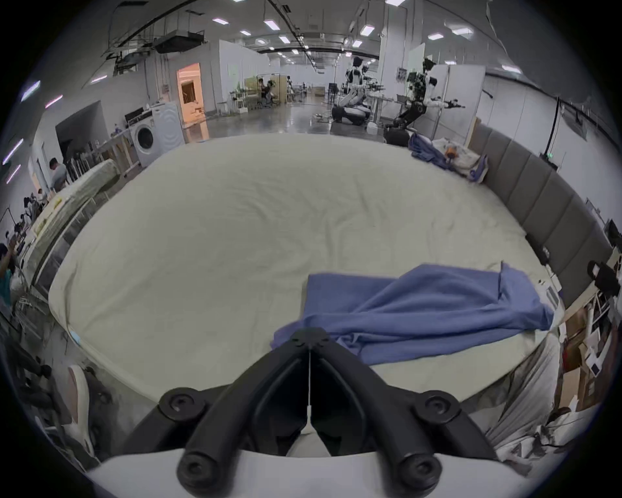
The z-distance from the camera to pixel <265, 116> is 3845 mm.
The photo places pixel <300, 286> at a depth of 287 mm.
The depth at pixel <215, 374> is 185 mm.
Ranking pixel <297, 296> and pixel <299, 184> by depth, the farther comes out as pixel <299, 184>.
